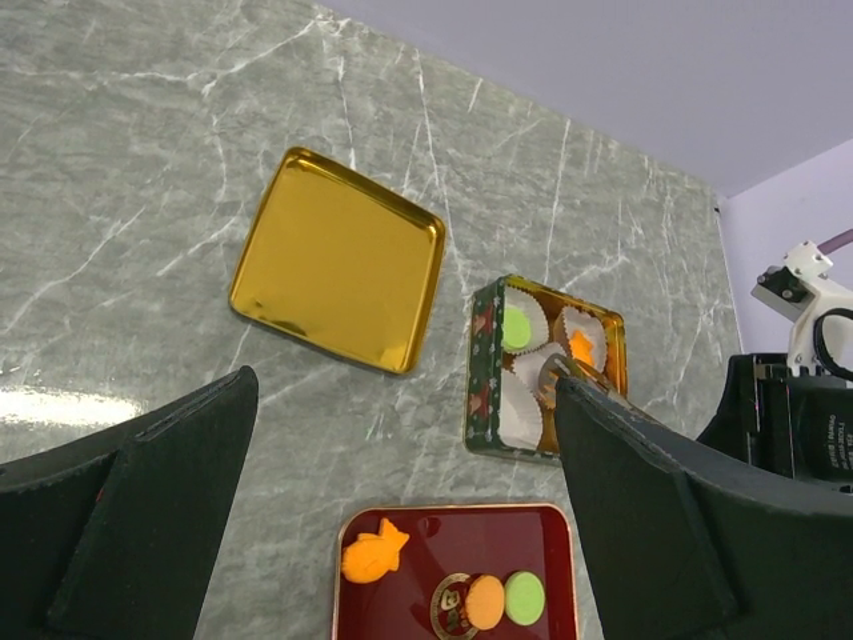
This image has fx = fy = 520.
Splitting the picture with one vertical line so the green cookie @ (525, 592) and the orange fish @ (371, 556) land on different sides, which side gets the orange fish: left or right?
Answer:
Left
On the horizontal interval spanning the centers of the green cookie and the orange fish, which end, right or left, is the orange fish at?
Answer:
Left
